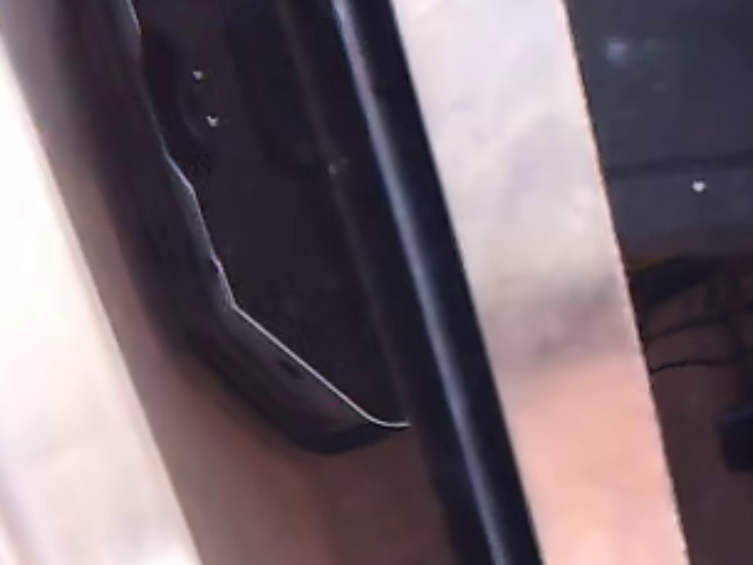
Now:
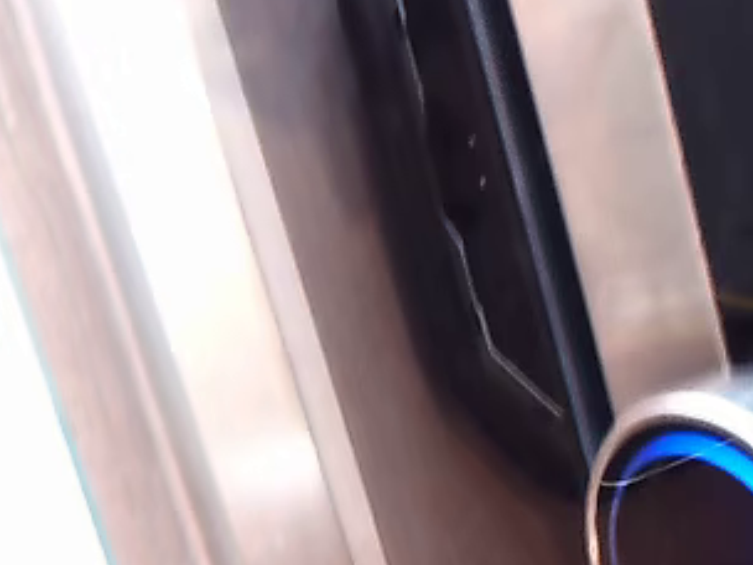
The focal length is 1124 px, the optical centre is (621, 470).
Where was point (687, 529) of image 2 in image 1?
out of view
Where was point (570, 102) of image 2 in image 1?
[529, 349]
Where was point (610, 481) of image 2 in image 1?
out of view
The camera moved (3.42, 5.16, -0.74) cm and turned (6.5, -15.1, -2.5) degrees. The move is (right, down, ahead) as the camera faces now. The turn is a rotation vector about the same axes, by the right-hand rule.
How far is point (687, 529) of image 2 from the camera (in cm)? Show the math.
Match in image 1: out of view, so can't triangulate
Estimated depth ≈ 14.1 cm
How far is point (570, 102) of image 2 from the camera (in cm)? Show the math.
Match in image 1: (529, 349)
Lens distortion: small
With the camera's turn undone = (529, 349) rotated by (-6.5, 15.1, 2.5) degrees = (830, 480)
Disparity in y = 480 − 102 = 378 px
Pixels from centre = 480 − 470 = 10 px
Depth = (focal length × move down − pixels from centre × move ahead) / disparity = (1124 × 5.16 − 10 × (-0.74)) / 378 = (5799.84 − (-7.4)) / 378 = 5807.24 / 378 = 15.4 cm
